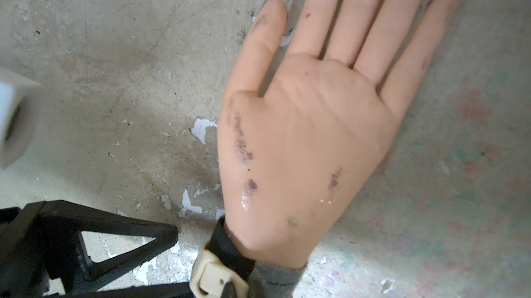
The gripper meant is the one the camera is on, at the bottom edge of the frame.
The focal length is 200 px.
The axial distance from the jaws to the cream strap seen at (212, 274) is 0.6 cm.
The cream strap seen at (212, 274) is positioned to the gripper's left.
